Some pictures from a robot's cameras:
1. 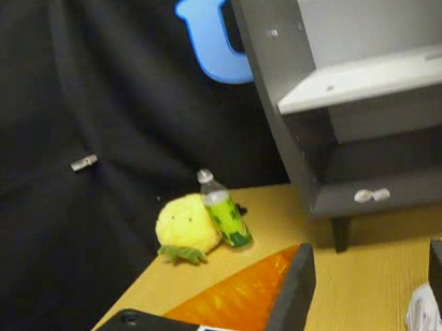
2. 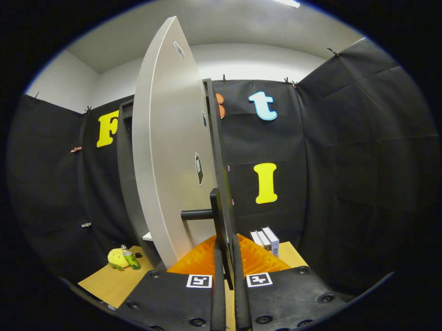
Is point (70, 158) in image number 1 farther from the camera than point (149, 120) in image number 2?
Yes
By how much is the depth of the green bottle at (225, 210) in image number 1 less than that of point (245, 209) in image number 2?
220 mm
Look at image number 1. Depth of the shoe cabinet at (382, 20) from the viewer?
573 mm
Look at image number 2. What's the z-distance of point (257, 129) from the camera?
955 mm
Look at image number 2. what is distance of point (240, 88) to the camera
969 mm
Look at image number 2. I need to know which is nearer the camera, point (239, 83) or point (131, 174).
Point (131, 174)
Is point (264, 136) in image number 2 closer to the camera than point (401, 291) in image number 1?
No
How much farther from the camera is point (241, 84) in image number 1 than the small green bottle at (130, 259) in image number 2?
361 mm
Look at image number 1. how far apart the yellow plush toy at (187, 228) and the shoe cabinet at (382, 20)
638 mm
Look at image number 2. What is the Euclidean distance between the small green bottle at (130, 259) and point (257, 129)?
1198 mm
